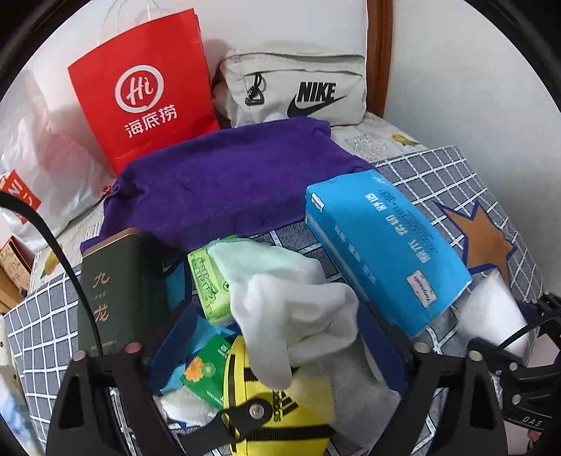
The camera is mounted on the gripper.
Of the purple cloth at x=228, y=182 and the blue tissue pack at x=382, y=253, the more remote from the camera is the purple cloth.
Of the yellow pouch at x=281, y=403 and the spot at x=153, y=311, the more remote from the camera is the spot at x=153, y=311.
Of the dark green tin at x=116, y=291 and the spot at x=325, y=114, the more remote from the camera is the spot at x=325, y=114.
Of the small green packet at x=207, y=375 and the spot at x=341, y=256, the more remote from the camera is the spot at x=341, y=256.
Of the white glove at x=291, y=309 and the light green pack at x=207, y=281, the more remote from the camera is the light green pack.
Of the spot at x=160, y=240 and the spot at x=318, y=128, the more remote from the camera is the spot at x=318, y=128.
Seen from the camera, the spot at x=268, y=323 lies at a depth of 10.6 cm.
